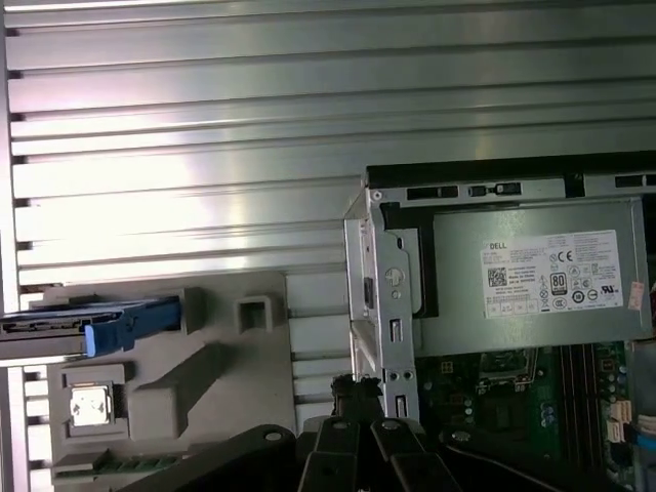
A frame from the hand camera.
The pale grey fixture plate seen at [261, 390] and the dark grey metal disk seen at [56, 326]: which of them is farther from the lens?
A) the dark grey metal disk
B) the pale grey fixture plate

B

Is the spot at pixel [332, 100] nearer to the point the photo was taken from than the open black metal computer case seen at [388, 278]?
A) No
B) Yes

A

How far is the spot at pixel [384, 117] from me, looking through this camera?
A) 9.4 centimeters
B) 37.9 centimeters
C) 18.9 centimeters

B

